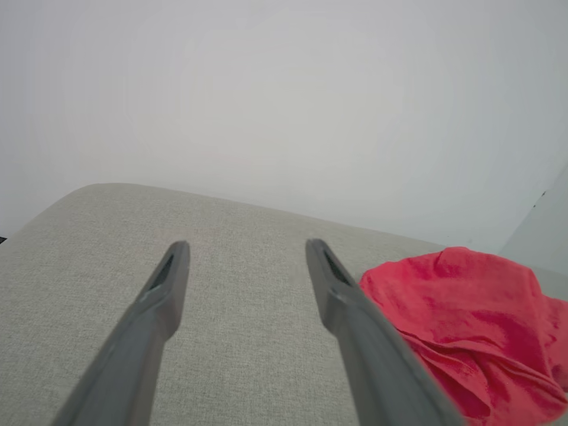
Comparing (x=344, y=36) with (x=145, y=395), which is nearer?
(x=145, y=395)

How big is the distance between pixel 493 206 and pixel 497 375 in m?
0.676

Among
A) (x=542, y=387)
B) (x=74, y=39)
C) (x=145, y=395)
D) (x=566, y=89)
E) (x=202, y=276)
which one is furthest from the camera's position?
(x=566, y=89)

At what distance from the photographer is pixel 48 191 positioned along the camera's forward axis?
614 mm

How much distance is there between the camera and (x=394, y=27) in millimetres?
560

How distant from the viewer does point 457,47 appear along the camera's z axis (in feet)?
1.951

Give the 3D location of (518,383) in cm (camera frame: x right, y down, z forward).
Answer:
(17.9, 13.0, 23.6)

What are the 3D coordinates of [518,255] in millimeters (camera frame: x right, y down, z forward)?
(706, 129, 941)

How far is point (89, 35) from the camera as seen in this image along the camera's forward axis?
0.484 meters

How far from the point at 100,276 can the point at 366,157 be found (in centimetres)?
57.4

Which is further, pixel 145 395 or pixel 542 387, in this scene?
pixel 542 387

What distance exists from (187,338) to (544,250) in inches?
44.26

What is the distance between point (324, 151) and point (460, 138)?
30.9cm

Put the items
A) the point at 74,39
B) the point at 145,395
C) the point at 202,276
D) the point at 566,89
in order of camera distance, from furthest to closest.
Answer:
the point at 566,89, the point at 74,39, the point at 202,276, the point at 145,395

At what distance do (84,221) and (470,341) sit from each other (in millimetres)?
455

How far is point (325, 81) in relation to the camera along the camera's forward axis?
58.5cm

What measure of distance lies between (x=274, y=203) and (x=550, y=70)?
2.150ft

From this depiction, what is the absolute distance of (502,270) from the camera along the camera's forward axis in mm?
306

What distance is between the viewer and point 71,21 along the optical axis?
0.470 metres

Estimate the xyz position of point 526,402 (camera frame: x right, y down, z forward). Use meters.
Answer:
(0.179, 0.140, 0.227)

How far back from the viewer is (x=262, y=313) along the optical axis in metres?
0.299

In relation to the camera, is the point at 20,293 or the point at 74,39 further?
the point at 74,39

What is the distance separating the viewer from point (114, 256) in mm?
321
